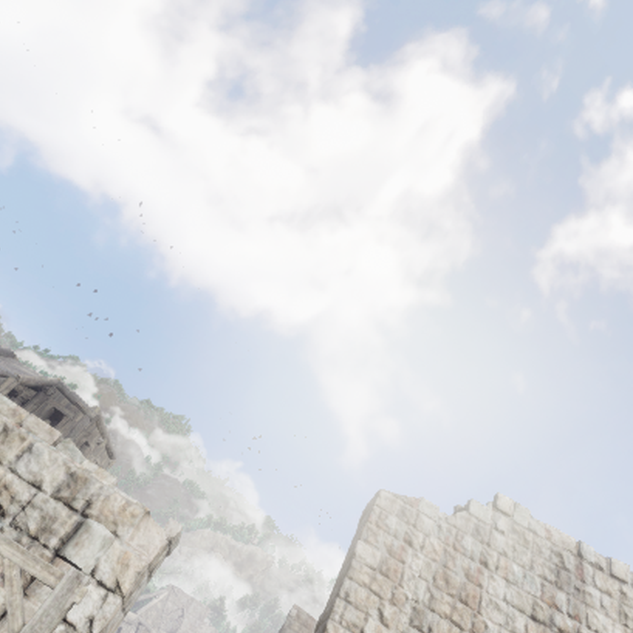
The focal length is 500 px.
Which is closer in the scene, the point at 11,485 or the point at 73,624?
the point at 73,624

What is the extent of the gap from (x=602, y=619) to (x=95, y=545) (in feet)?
32.5

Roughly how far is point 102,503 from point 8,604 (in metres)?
2.70

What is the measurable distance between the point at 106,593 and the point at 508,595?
748cm

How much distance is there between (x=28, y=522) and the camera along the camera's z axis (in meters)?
8.88

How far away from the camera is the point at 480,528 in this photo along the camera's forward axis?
1076cm

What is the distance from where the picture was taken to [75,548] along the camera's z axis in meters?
8.63

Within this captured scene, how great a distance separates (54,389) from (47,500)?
1431 cm

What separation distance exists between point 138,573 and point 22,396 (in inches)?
724

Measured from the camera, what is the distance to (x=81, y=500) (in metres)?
9.24

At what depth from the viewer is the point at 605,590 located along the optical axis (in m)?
10.4

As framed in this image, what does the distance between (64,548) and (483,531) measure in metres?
8.01

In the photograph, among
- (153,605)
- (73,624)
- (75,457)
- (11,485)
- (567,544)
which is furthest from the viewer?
(153,605)

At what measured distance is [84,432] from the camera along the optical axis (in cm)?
2149

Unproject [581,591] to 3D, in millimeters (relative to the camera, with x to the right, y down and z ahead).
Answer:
(5643, 5772, 10343)

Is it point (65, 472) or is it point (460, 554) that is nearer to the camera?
point (65, 472)

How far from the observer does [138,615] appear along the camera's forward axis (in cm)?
4562

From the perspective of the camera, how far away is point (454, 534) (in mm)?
10585

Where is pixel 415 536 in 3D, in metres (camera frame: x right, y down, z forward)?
(2.07, 4.39, 10.11)

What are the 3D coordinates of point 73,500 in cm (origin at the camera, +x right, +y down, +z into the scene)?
(-412, 315, 921)

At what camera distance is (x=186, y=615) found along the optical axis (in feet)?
209

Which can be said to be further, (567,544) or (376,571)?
(567,544)

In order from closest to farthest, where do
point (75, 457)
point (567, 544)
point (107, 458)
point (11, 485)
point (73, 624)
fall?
point (73, 624) → point (11, 485) → point (75, 457) → point (567, 544) → point (107, 458)
